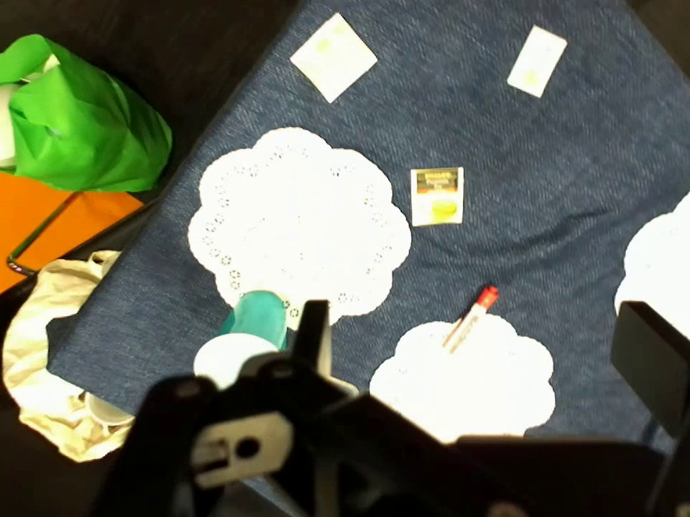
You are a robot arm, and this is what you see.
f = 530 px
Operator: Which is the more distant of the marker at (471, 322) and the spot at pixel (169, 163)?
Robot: The spot at pixel (169, 163)
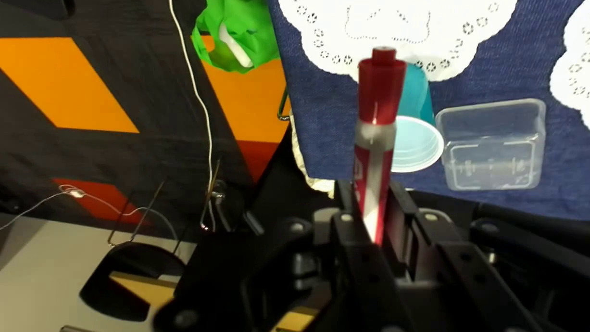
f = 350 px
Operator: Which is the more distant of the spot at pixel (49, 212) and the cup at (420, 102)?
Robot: The spot at pixel (49, 212)
